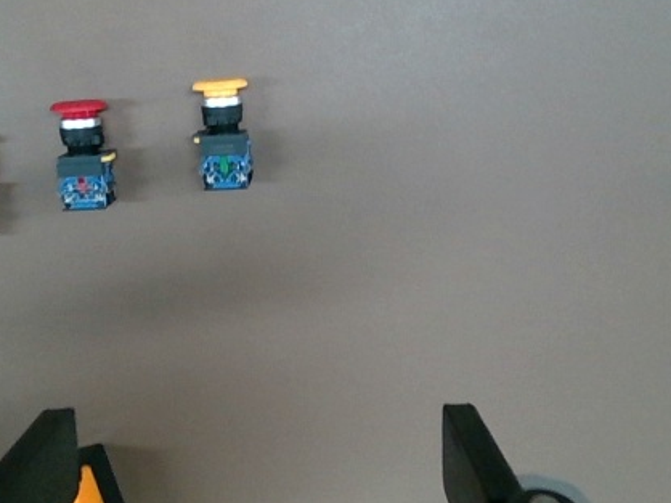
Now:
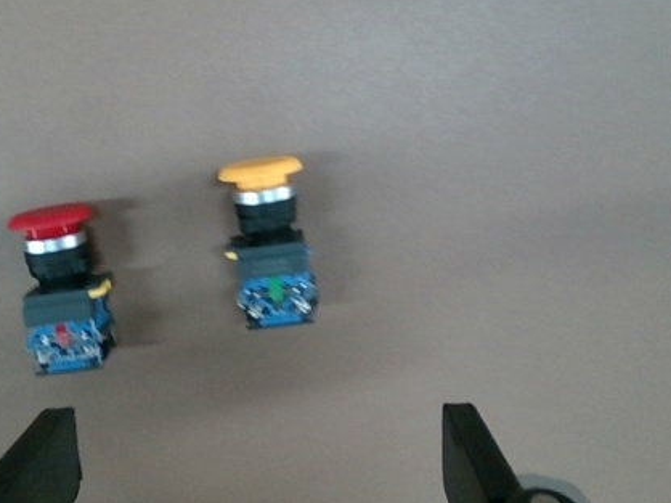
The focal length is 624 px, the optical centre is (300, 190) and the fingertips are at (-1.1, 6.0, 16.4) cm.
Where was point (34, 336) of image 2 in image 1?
[63, 184]
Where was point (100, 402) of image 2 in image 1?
[103, 236]
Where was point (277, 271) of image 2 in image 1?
[226, 152]
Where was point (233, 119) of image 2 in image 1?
[206, 50]
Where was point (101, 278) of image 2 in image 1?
[109, 151]
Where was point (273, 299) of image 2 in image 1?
[222, 171]
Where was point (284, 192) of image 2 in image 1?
[235, 100]
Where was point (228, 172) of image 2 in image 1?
[198, 84]
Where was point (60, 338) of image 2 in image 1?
[80, 186]
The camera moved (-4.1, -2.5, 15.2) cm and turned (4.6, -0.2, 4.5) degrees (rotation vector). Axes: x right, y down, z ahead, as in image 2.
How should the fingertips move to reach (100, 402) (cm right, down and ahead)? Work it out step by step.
Match in image 1: (103, 236)
Lens distortion: small
With the camera's turn undone = (103, 236) rotated by (-4.6, 0.2, -4.5) degrees = (110, 302)
Parallax in y = 302 - 402 = -100 px
Pixels from centre = 302 - 190 = 112 px
Depth = (focal length · move down - pixels from centre · move ahead) / parallax = (624 · (-2.5) - 112 · 15.2) / (-100) = (-1560 - 1702.4) / (-100) = -3262.4 / (-100) = 32.6 cm
Right of the camera = (x - centre x) · depth / focal length = (100 - 300) · 32.6 / 624 = -10.4 cm
Down from the camera = (y - centre y) · depth / focal length = (402 - 190) · 32.6 / 624 = 11.1 cm
From the fingertips = (right, down, depth) - fingertips = (-10.4, 11.1, 32.6) - (-1.1, 6.0, 16.4) = (-9.3, 5.1, 16.2) cm
If I closed now, would that point be between the fingertips? no
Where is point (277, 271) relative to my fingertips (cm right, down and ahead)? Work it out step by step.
Match in image 1: (226, 152)
Lens distortion: small
With the camera's turn undone = (226, 152) rotated by (-4.6, 0.2, -4.5) degrees = (228, 208)
Parallax in y = 208 - 271 = -63 px
Pixels from centre = 208 - 190 = 18 px
Depth = (focal length · move down - pixels from centre · move ahead) / parallax = (624 · (-2.5) - 18 · 15.2) / (-63) = (-1560 - 273.6) / (-63) = -1833.6 / (-63) = 29.1 cm
Right of the camera = (x - centre x) · depth / focal length = (277 - 300) · 29.1 / 624 = -1.1 cm
Down from the camera = (y - centre y) · depth / focal length = (271 - 190) · 29.1 / 624 = 3.8 cm
From the fingertips = (right, down, depth) - fingertips = (-1.1, 3.8, 29.1) - (-1.1, 6.0, 16.4) = (0.0, -2.2, 12.7) cm
If I closed now, would that point be between the fingertips? no
